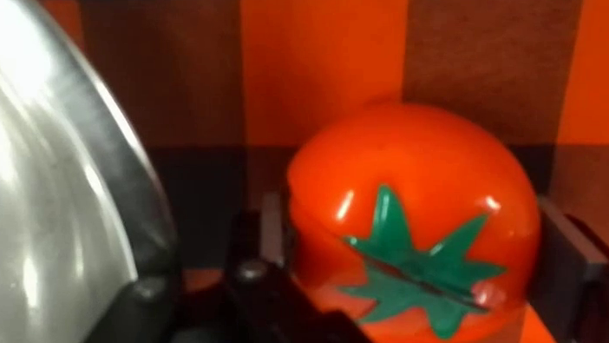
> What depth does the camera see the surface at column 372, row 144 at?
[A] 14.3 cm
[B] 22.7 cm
A
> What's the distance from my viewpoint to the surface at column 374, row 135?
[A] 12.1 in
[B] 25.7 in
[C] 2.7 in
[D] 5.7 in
D
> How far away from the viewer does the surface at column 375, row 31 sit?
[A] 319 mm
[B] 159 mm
B
